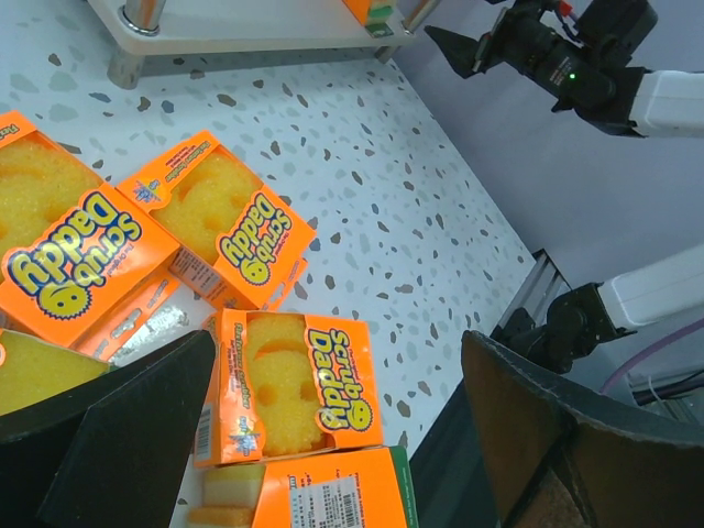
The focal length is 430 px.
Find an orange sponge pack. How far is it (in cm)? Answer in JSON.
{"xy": [245, 241], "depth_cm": 34.1}
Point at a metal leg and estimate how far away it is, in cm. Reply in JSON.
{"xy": [138, 21], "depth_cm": 33.0}
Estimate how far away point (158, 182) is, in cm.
31.4
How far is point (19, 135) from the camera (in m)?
0.27
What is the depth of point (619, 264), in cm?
71.9
